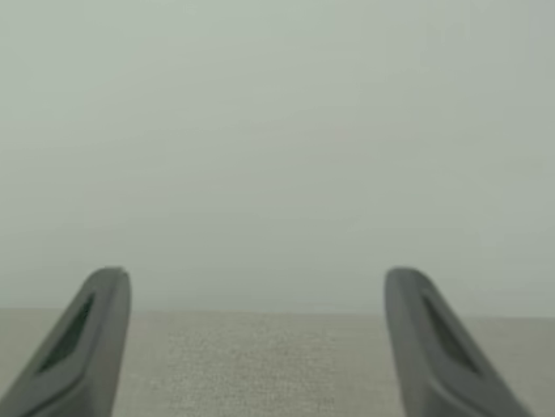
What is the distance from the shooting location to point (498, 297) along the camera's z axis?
0.662 m

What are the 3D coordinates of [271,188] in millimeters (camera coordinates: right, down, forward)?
(-7, -20, 648)

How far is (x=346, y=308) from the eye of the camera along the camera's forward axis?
0.682 meters

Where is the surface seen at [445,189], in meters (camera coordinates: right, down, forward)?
(0.163, -0.018, 0.633)

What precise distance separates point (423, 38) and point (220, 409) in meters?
0.390

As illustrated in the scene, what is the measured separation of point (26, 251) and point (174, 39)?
0.945 feet

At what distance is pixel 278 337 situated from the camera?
0.451 meters

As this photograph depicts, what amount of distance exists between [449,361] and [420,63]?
0.547m

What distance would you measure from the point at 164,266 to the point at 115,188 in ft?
0.325

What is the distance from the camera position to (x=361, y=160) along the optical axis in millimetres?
631

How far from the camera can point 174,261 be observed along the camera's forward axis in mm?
684

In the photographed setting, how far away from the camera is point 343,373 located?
15.70 inches

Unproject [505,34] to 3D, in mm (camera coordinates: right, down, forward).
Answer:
(202, -153, 584)

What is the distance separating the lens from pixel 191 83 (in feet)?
2.040

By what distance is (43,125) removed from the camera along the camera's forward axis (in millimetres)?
650

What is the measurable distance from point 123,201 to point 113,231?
3.7 cm

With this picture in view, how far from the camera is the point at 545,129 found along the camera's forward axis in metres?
0.606
